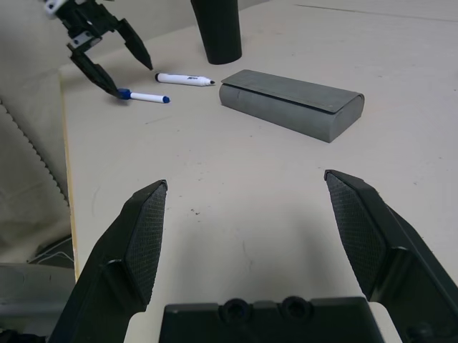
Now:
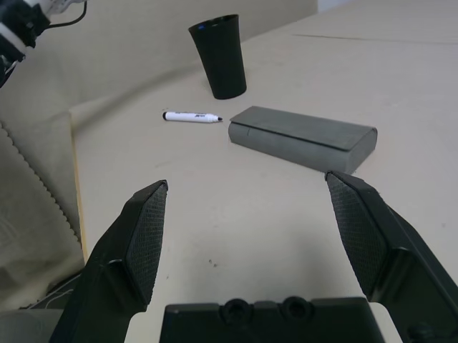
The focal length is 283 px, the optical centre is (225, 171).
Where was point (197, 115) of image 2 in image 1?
[189, 77]
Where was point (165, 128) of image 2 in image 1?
[157, 90]
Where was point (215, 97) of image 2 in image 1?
[210, 62]
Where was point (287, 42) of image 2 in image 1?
[287, 12]
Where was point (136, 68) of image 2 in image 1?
hidden
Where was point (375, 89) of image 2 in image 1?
[368, 61]
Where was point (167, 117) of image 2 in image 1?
[159, 79]
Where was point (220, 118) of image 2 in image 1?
[213, 82]
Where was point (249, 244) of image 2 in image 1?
[230, 198]
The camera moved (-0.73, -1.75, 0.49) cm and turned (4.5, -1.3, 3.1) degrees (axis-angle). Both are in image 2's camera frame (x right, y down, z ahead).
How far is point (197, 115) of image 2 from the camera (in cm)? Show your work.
Same point in image 1: (189, 77)
Lens distortion: small
Without the rotation = (189, 77) rotated by (-4.5, 1.3, -3.1) degrees = (192, 103)
Parallax in y = 103 - 115 = -12 px
Pixels from centre = 103 - 171 = -68 px
Depth = (focal length · move down - pixels from centre · move ahead) / parallax = (283 · (-1.75) - (-68) · 0.49) / (-12) = (-495.25 - (-33.32)) / (-12) = -461.93 / (-12) = 38.5 cm
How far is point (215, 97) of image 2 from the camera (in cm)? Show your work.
Same point in image 1: (210, 62)
Lens distortion: small
Without the rotation = (210, 62) rotated by (-4.5, 1.3, -3.1) degrees = (212, 88)
Parallax in y = 88 - 97 = -9 px, too small to triangulate
Estimated depth ≈ 44.8 cm
